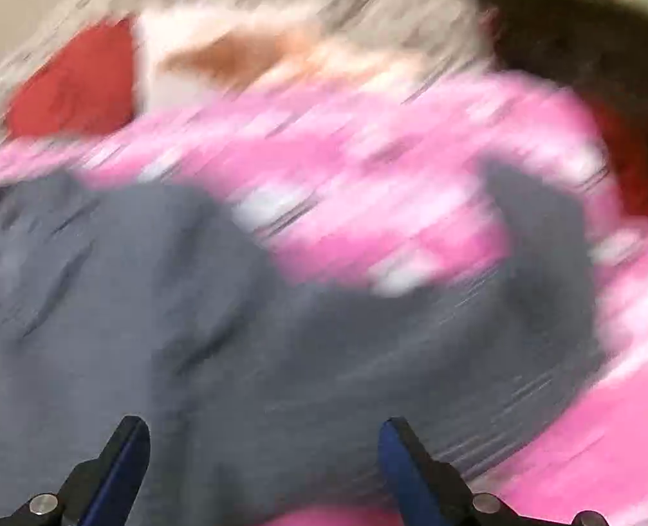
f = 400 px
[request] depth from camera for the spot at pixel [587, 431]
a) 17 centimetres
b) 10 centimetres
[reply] a
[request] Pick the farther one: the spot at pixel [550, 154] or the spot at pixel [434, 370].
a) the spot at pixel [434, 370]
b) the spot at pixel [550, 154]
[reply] b
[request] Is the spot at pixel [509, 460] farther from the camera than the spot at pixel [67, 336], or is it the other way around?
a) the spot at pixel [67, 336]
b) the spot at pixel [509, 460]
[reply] a
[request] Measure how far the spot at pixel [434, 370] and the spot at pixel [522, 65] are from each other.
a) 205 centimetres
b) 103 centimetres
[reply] b
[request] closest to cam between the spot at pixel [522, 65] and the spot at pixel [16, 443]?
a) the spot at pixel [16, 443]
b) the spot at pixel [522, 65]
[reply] a
